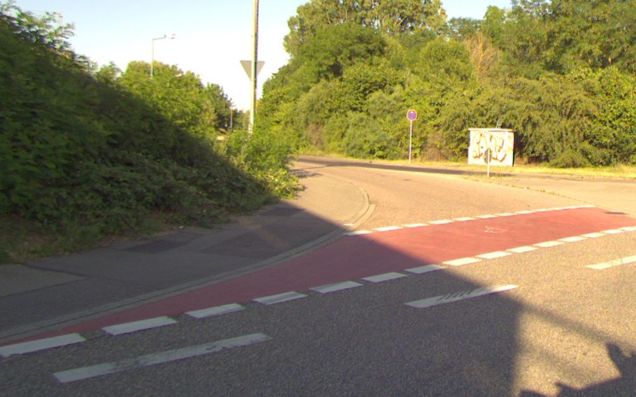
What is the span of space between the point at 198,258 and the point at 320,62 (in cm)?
4414

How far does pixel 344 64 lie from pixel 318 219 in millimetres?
39428

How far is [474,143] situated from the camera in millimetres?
36646

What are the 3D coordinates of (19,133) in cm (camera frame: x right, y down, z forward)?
(-376, -83, 911)

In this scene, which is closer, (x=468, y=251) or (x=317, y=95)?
(x=468, y=251)

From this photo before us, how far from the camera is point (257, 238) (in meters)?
10.1

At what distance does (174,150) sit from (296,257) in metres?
6.00

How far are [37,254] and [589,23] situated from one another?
48.3 metres

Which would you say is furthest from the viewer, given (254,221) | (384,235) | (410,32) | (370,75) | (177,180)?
(410,32)

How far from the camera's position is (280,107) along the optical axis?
6195 cm

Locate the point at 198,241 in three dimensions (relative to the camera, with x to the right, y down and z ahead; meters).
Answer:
(-1.64, 0.58, 9.74)

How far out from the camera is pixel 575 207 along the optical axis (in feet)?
47.4

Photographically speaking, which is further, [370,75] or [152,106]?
[370,75]

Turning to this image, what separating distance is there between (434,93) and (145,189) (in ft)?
110

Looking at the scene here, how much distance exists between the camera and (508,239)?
984 cm

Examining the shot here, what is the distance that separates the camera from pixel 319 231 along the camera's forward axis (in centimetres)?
1083

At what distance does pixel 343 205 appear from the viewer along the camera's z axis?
14132 mm

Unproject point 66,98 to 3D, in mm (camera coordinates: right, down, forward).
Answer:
(-3635, -1450, 10310)

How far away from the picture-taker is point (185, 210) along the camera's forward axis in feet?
36.5

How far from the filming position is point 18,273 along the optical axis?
24.9ft

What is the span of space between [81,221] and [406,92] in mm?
34949

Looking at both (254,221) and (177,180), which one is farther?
(177,180)

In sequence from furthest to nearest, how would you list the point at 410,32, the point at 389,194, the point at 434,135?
the point at 410,32
the point at 434,135
the point at 389,194
